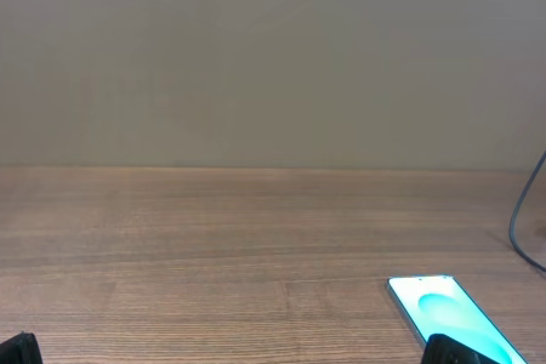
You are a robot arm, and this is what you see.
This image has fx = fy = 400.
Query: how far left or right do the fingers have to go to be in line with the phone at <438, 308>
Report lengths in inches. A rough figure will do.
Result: right by 7
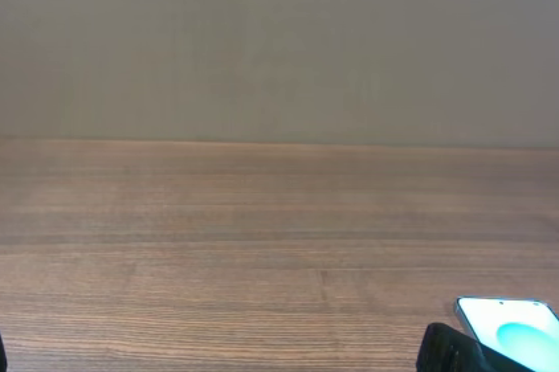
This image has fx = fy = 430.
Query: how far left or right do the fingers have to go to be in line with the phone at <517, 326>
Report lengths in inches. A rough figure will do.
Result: right by 9
